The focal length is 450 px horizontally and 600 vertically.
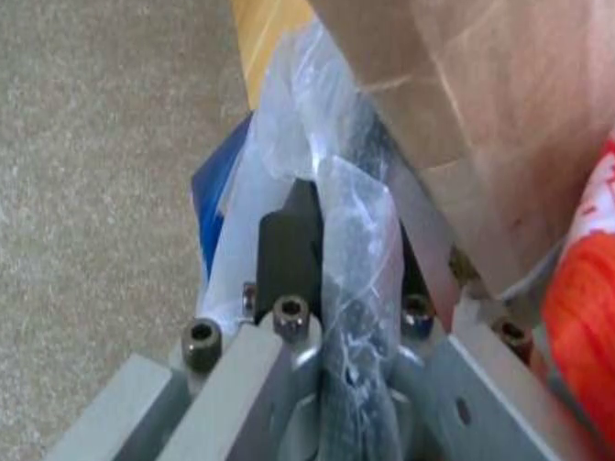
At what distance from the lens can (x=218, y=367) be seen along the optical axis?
0.08 meters

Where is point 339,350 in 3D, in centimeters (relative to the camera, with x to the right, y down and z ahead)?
(0.7, 2.1, 10.5)

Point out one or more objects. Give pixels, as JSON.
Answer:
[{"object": "crinkly plastic bag", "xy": [352, 233]}]

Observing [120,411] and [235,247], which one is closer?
[120,411]

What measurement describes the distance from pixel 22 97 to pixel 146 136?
122 mm

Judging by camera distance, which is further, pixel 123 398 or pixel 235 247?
pixel 235 247

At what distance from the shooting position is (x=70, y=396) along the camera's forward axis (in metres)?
0.38

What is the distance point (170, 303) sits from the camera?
1.442 ft

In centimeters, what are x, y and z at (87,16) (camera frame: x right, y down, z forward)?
(-24.5, -17.8, 47.5)

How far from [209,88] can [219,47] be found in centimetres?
4.8

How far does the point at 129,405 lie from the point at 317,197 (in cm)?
6.7

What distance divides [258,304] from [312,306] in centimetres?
1.3

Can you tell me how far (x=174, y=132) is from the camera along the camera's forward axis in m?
0.49

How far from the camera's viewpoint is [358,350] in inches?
4.12

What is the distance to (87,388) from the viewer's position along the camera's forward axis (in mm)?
390

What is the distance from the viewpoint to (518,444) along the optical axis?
0.254 feet

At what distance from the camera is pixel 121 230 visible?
43.6 centimetres

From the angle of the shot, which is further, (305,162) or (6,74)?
(6,74)
